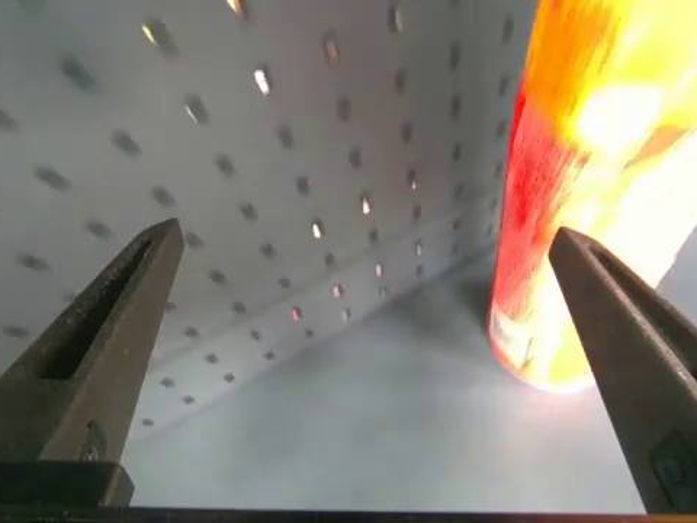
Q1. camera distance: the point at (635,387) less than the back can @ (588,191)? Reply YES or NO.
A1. YES

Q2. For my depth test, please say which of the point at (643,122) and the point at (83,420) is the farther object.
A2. the point at (643,122)

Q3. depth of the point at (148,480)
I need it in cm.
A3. 24.0 cm

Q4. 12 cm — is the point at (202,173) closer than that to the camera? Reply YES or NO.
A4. NO

